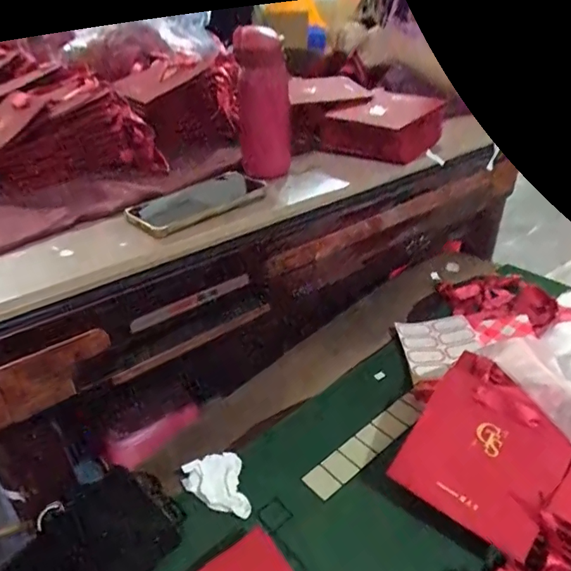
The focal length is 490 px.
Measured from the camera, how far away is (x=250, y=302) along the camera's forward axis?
0.574 meters

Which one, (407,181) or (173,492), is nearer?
(173,492)

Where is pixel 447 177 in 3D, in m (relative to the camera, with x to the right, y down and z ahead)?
(0.237, -0.158, 0.715)

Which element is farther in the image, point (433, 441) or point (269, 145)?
point (269, 145)

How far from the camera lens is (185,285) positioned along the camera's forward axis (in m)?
0.517

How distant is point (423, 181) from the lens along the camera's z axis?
0.691m

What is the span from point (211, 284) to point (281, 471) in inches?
9.06

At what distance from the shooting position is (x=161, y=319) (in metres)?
0.513

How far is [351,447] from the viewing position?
0.596 meters

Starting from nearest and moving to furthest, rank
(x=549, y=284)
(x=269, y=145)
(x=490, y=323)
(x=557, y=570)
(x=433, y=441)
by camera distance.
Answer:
(x=557, y=570) < (x=433, y=441) < (x=269, y=145) < (x=490, y=323) < (x=549, y=284)

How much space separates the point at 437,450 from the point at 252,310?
25.3 centimetres

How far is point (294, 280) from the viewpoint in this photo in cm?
60.4

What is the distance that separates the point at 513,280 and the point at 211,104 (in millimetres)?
589

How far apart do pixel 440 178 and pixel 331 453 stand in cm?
41.4

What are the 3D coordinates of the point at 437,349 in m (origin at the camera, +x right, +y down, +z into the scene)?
(0.223, 0.094, 0.716)

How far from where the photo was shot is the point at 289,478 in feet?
1.833

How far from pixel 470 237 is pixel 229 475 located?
64.8 cm

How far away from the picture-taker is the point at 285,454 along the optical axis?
0.581 m

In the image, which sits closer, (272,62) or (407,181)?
(272,62)

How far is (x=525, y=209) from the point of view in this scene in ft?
6.608

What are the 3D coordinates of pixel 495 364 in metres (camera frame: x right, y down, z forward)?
(0.237, 0.089, 0.550)

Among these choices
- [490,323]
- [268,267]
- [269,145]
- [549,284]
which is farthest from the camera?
[549,284]

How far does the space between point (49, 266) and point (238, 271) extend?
21.3cm
